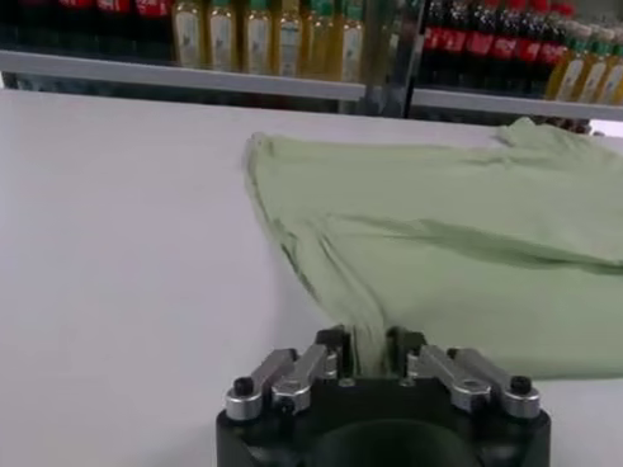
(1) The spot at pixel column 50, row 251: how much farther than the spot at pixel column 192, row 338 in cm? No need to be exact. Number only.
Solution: 5
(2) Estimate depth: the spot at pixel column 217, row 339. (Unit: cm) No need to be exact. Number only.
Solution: 23
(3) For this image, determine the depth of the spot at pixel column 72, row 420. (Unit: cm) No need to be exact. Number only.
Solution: 19
